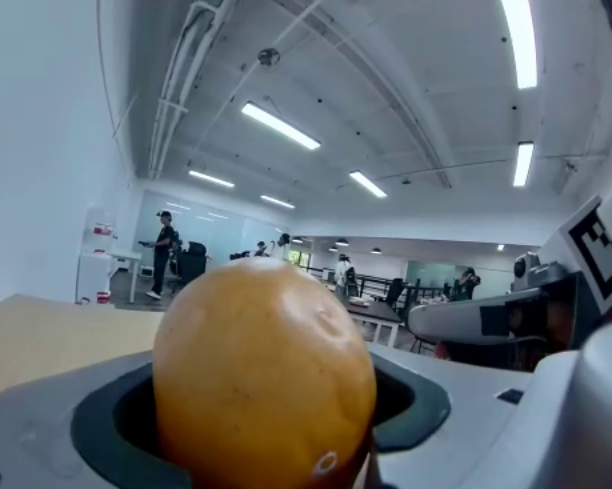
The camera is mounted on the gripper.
Does pixel (255, 129) or pixel (310, 111) sit farther from the camera? Reply in plain English.
Pixel (255, 129), I'd say.
How far from the camera would you say pixel (119, 196) is (m)? Reply in plain English.
It's 2.31 m away.
Which one is less deep in the scene, pixel (159, 311) or pixel (418, 199)? Reply in plain English.
Pixel (159, 311) is nearer the lens.
Pixel (211, 103) — depth (m)? Reply in plain English.
Approximately 2.70 m.
depth of pixel (211, 95)
Measure in m. Reply in plain English.
Approximately 2.50 m.
Give the 3D distance separating pixel (418, 199) and pixel (310, 111). Measure in m. Reply in plain English.
About 3.07 m, straight-line.
